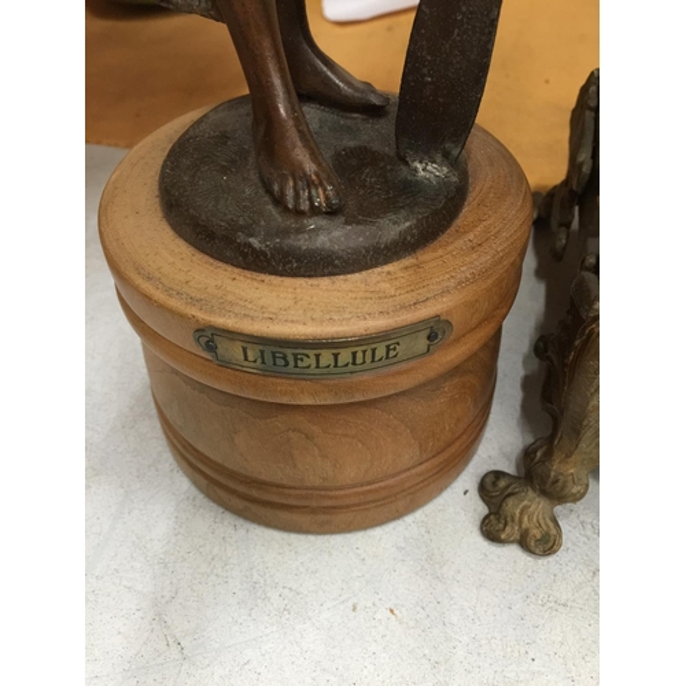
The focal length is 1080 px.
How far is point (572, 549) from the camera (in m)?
0.30
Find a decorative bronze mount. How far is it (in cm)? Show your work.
Pixel: (565, 362)
Endpoints: (537, 552), (598, 74)
Apparent size = √((598 − 537)² + (552 − 74)²) = 482 px
Actual size ≈ 13.1 cm
Distance = focal length × actual size / apparent size = 1080 × 13.1 / 482 = 29.4 cm
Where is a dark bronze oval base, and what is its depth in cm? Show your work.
Pixel: (283, 236)
Endpoints: (159, 187), (461, 206)
Apparent size = √((461 − 159)² + (206 − 187)²) = 303 px
Actual size ≈ 7.4 cm
Distance = focal length × actual size / apparent size = 1080 × 7.4 / 303 = 26.4 cm
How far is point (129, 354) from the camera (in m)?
0.36
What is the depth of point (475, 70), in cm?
25.6
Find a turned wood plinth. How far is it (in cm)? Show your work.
Pixel: (318, 415)
Endpoints: (142, 340), (495, 361)
Apparent size = √((495 − 142)² + (361 − 340)²) = 354 px
Actual size ≈ 8.9 cm
Distance = focal length × actual size / apparent size = 1080 × 8.9 / 354 = 27.2 cm
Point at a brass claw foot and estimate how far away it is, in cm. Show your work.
Pixel: (519, 515)
Endpoints: (482, 479), (557, 550)
Apparent size = √((557 − 482)² + (550 − 479)²) = 103 px
Actual size ≈ 2.9 cm
Distance = focal length × actual size / apparent size = 1080 × 2.9 / 103 = 30.4 cm
